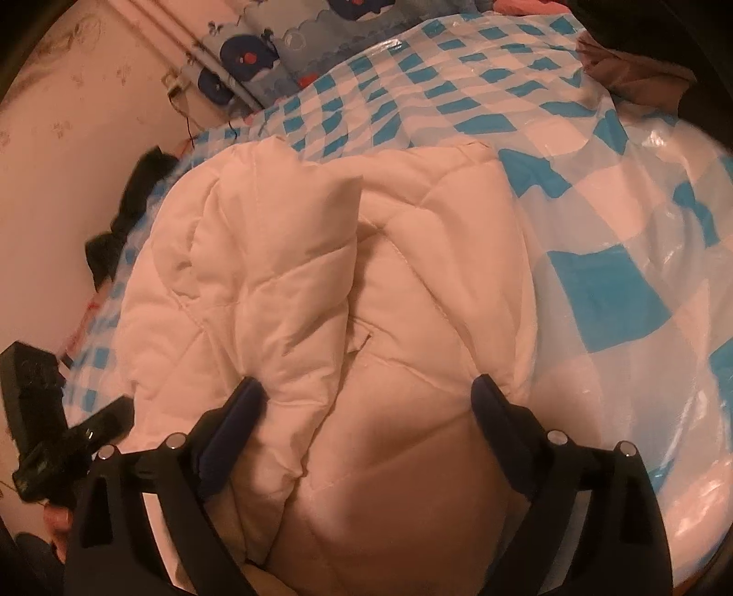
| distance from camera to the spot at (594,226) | 0.121 meters. |
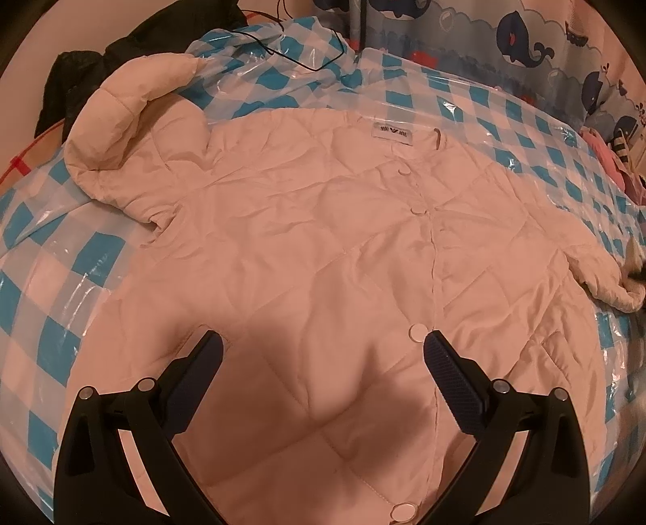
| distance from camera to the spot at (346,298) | 0.165 meters. |
